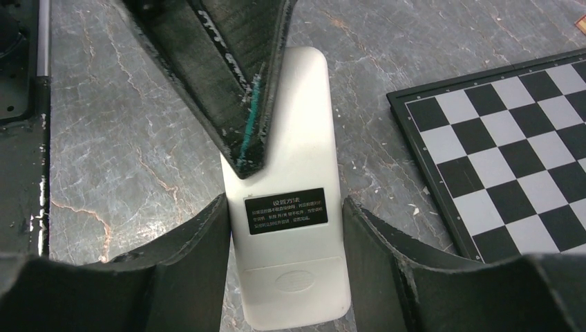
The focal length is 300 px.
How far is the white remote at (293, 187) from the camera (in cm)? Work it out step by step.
Actual size ≈ 5.3 cm
Opposite edges: (226, 194), (338, 183)
Size in the image = sqrt((338 - 226)^2 + (194 - 183)^2) = 113 px
Depth = focal length * actual size / size in the image = 300 * 5.3 / 113 = 14.1 cm
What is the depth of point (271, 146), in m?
0.137
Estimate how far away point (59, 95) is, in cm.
31.1
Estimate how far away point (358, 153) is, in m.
0.308
